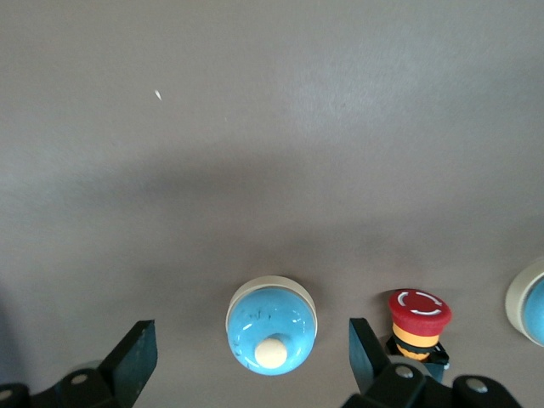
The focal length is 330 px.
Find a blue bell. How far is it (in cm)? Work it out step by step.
Pixel: (270, 325)
Edges: (271, 275), (271, 375)
Apparent size = 375 - 275 = 100 px
True size ≈ 6.3 cm
Depth = focal length * true size / apparent size = 330 * 6.3 / 100 = 20.8 cm
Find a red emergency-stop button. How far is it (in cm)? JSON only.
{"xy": [418, 319], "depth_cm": 20.3}
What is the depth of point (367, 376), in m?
0.119
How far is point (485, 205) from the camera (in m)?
0.221
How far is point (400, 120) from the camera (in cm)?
21.1
